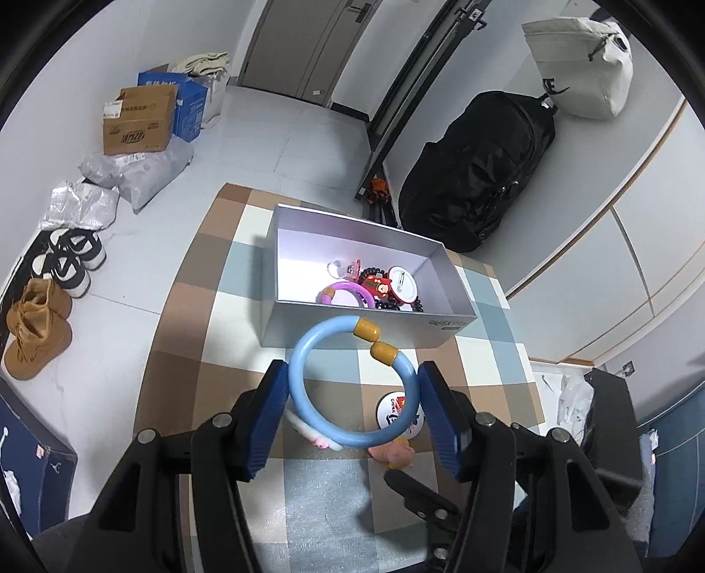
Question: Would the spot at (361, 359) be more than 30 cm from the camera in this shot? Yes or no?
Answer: no

